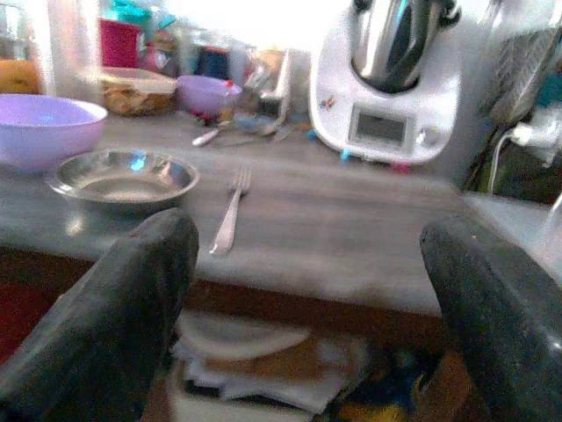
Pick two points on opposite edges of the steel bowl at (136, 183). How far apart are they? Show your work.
True span ≈ 13.4 cm
Edges: (56, 167), (186, 193)
Span in pixels = √((186 − 56)² + (193 − 167)²) = 133 px
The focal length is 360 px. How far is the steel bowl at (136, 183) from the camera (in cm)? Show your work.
Distance = focal length × true span / span in pixels = 360 × 13.4 / 133 = 36.3 cm
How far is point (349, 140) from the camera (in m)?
0.64
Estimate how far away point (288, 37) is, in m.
0.82
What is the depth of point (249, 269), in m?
0.30
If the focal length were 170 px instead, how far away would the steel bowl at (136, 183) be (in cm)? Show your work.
Distance = focal length × true span / span in pixels = 170 × 13.4 / 133 = 17.1 cm
